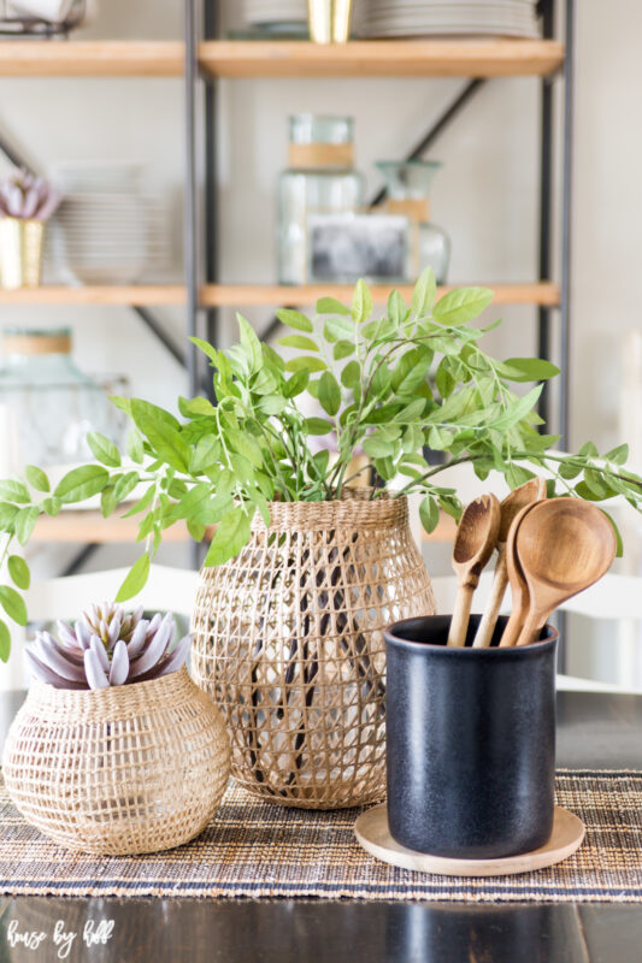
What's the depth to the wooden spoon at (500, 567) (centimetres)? around 133 cm
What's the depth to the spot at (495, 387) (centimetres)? around 139 cm
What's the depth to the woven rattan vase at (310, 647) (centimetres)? around 138 cm
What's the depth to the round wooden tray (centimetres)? around 130 cm
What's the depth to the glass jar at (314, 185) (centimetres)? around 316 cm
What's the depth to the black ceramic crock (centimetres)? around 128 cm
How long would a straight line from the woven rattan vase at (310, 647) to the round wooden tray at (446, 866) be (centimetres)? around 21 cm
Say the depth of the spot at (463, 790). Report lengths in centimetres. around 128 cm
